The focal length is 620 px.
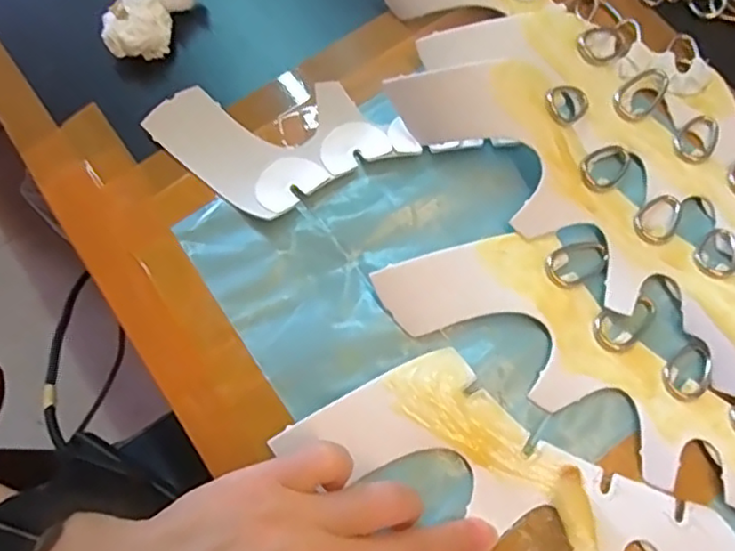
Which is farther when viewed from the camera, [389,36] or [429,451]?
[389,36]

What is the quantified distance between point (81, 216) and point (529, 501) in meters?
0.261

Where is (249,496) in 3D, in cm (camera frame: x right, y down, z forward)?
(-4.4, 8.2, 23.4)

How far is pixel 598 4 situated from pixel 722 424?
0.758ft

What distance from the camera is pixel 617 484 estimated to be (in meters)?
0.276

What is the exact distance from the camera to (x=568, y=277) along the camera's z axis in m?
0.303

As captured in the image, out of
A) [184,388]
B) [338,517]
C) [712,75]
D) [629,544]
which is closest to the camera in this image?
[338,517]

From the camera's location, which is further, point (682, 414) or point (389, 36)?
point (389, 36)

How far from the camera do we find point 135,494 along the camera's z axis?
0.256 meters

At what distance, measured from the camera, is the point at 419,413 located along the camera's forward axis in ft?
0.924

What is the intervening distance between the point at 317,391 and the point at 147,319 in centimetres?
9.3

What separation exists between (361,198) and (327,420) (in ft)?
0.373

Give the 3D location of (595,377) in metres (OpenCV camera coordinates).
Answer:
(0.106, 0.048, 0.288)

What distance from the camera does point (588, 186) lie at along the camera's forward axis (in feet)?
1.009

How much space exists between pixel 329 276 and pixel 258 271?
3.6cm

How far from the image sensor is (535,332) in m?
0.296

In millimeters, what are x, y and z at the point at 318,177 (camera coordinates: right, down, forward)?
(-26, -51, 321)

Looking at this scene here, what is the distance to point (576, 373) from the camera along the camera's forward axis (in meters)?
0.290

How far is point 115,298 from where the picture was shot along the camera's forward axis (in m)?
0.314

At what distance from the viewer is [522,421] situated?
0.288 metres

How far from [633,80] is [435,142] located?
11.2cm

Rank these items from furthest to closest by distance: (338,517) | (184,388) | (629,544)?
1. (184,388)
2. (629,544)
3. (338,517)

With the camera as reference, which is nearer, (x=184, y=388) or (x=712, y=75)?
(x=184, y=388)
